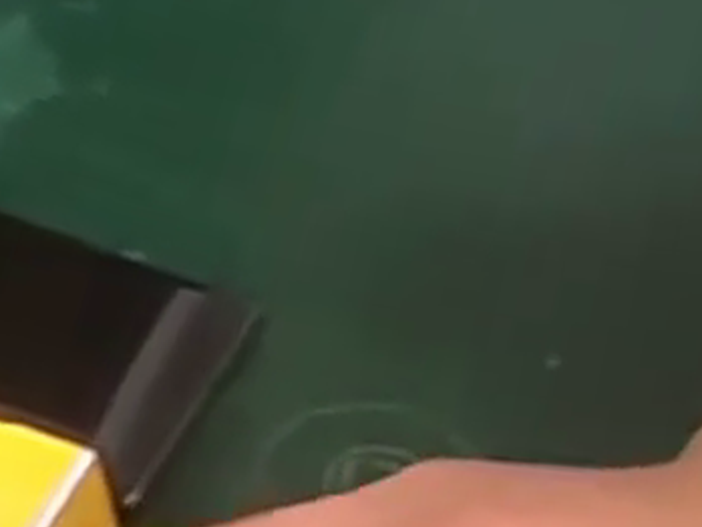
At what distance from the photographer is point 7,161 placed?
0.488 m

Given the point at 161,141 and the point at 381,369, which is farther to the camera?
the point at 161,141

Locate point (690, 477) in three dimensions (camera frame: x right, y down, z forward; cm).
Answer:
(7.0, 4.4, 30.9)

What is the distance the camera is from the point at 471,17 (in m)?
0.573

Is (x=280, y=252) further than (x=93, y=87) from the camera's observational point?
No

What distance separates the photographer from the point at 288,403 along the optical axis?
425 millimetres

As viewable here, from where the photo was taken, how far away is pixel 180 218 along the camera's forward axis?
0.472 metres

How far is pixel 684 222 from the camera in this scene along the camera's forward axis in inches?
18.11

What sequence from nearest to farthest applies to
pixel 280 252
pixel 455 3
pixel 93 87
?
pixel 280 252 → pixel 93 87 → pixel 455 3

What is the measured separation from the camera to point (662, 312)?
17.21 inches

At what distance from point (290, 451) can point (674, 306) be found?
0.393 feet

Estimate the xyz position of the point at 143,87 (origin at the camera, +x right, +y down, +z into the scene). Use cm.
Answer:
(-6.9, -5.9, 51.4)

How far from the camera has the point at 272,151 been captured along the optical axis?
0.494 metres

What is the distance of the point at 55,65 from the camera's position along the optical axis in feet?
1.687

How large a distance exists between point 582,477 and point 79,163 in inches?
9.42

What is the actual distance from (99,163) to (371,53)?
4.50 inches

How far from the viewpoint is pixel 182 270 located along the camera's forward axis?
1.502ft

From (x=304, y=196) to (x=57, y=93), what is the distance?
9.2cm

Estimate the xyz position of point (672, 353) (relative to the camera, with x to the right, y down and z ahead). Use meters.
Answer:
(0.093, 0.026, 0.434)

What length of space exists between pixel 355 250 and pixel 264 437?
70mm

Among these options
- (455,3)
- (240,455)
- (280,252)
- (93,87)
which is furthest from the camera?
(455,3)

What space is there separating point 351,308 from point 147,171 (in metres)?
0.087

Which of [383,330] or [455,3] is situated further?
[455,3]
